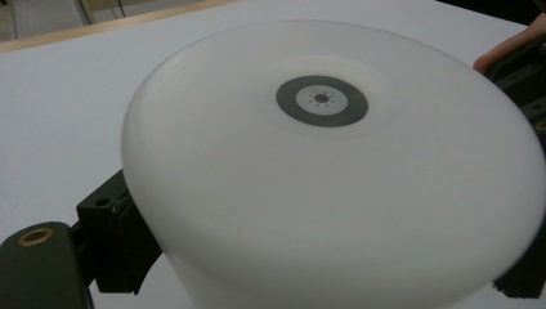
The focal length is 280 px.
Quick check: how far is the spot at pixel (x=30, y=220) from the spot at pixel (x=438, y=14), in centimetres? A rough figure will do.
Approximately 52 cm.
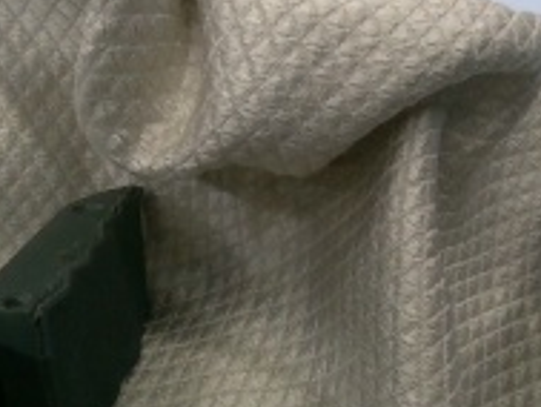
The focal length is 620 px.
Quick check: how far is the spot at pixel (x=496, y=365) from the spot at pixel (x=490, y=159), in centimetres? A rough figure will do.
Approximately 3 cm.
